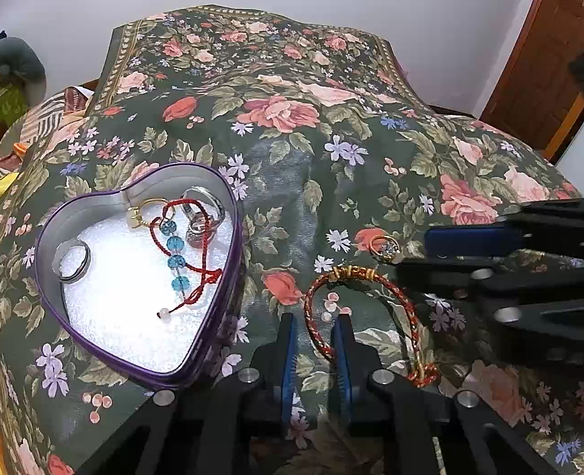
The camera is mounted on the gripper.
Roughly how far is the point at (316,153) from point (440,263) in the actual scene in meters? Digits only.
0.100

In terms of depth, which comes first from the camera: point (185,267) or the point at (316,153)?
point (185,267)

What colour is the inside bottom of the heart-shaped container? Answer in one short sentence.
The inside bottom is white.

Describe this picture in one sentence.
A black gripper reaches over a dark floral fabric where a red cord bracelet and a small ring lie beside a heart-shaped dish holding more jewellery.

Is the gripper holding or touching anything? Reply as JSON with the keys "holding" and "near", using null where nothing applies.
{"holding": null, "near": "red cord bracelet"}

